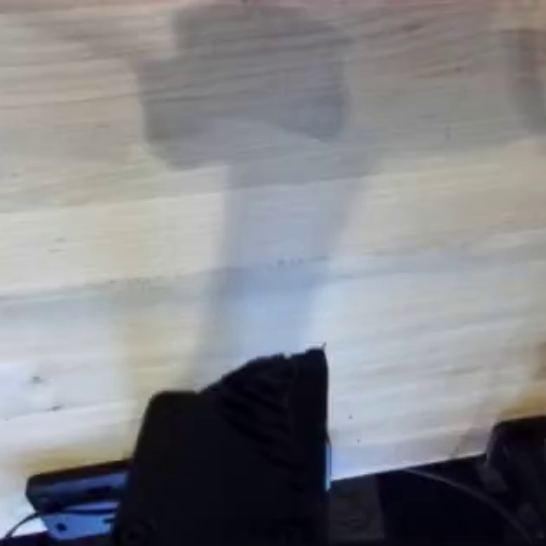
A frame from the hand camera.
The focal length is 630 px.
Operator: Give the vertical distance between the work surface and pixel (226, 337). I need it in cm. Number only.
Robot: 0.0
